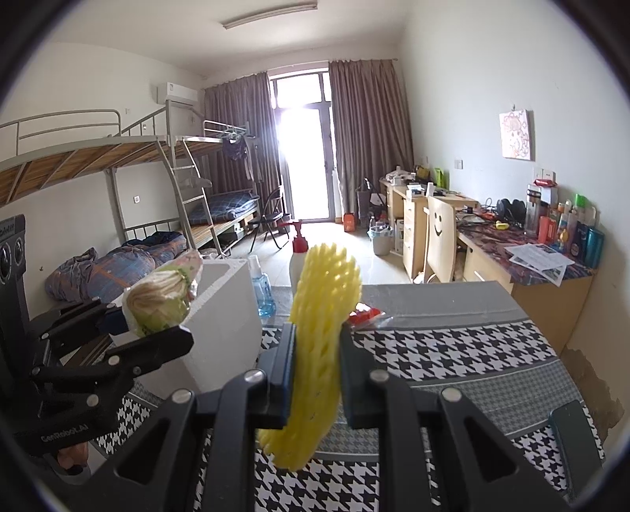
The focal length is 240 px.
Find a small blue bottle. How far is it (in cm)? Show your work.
Pixel: (263, 294)
Edge pixels: (255, 254), (268, 318)
Size in pixels = √((268 - 255)² + (318 - 254)²) = 65 px
True size ≈ 13.3 cm
Depth = focal length · true size / size in pixels = 240 · 13.3 / 65 = 49.1 cm
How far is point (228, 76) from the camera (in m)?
2.936
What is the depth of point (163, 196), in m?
2.692
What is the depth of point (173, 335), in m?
0.110
